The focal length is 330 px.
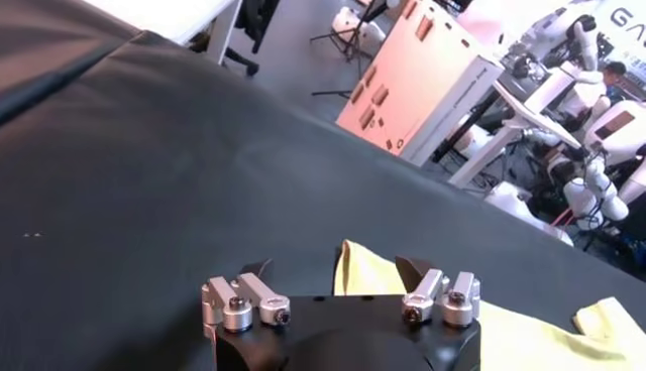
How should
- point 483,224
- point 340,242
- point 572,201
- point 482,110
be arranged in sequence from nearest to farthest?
point 340,242 → point 483,224 → point 572,201 → point 482,110

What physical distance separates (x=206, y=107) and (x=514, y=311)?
38.4 centimetres

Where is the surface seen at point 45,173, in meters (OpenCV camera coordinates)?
(-0.174, -0.008, 0.206)

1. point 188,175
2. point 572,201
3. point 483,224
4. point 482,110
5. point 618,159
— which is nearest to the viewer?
point 188,175

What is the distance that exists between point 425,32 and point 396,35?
0.849 feet

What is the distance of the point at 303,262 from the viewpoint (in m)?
0.259

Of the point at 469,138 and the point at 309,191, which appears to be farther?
the point at 469,138

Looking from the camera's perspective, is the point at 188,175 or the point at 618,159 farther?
the point at 618,159

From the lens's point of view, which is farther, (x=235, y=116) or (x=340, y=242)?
(x=235, y=116)

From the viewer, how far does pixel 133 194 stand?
226mm

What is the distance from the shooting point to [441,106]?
1060 mm

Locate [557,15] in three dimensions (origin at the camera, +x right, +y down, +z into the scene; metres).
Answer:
(1.702, -1.244, 2.386)

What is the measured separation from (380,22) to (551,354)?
12.879 feet

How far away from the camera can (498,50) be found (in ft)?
5.299

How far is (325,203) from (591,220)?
2314 millimetres

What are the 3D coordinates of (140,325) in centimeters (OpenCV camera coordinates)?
(-9.9, 7.5, 17.7)

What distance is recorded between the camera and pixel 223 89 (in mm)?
359

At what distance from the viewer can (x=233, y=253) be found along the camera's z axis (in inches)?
9.20

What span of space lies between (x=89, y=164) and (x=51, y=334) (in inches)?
4.45

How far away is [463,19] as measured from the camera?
8.143 ft

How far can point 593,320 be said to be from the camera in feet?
1.351

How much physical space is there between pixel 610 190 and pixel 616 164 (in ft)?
0.914

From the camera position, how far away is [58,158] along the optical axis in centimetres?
21.7
